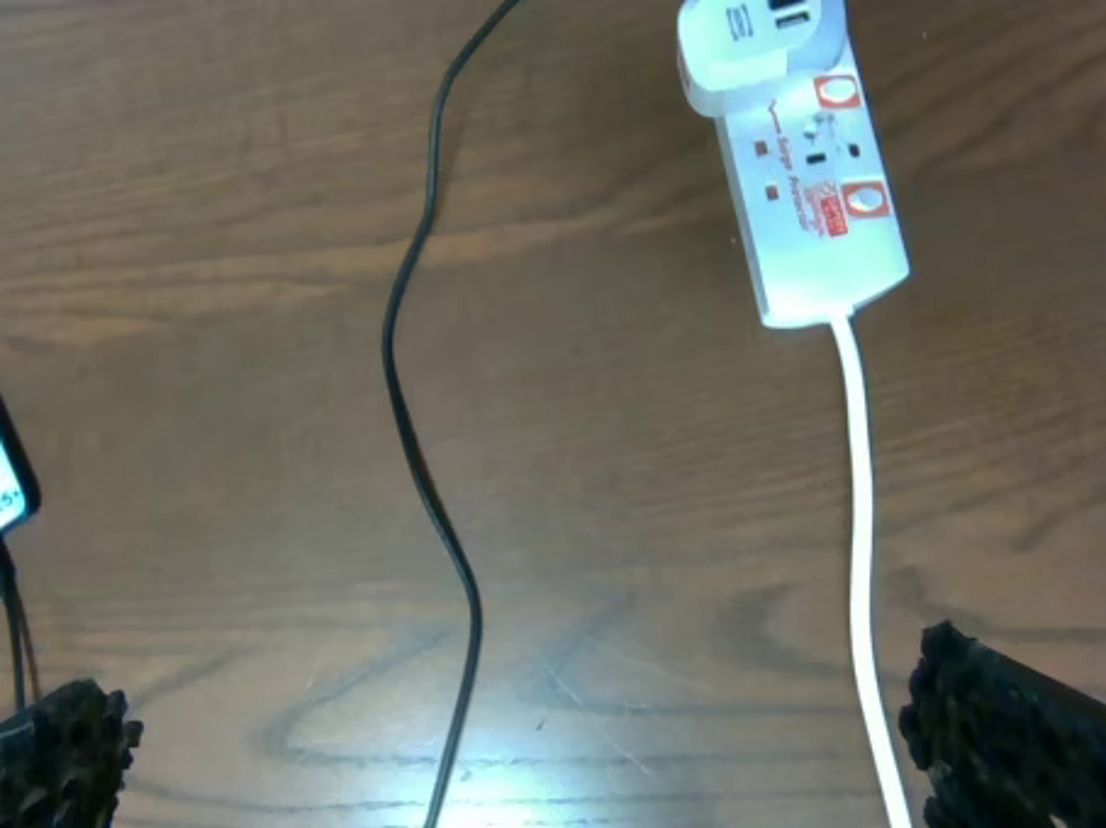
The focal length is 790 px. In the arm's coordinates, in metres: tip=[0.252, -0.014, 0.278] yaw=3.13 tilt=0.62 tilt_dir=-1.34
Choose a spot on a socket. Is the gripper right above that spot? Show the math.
Socket: at (810, 166)
Spot straight below the gripper: (587, 610)
Gap right in the image ≈ 0.105 m
Gap up in the image ≈ 0.200 m
Image right, in the arm's axes = (cos(yaw), sin(yaw)) = (cos(3.13), sin(3.13)) = (-1.000, 0.012)
Image up, in the arm's axes = (-sin(yaw), cos(yaw)) = (-0.012, -1.000)
Move = gap right × image right + gap up × image up = 0.105 × (-1.000, 0.012) + 0.200 × (-0.012, -1.000) = (-0.107, -0.199) m
Goal = tip + move = (0.252, -0.014) + (-0.107, -0.199) = (0.145, -0.213) m
Distance to move = √((-0.107)² + (-0.199)²) = 0.226 m
Lined up (within 0.02 m)? 0.226 ≥ 0.02, so no
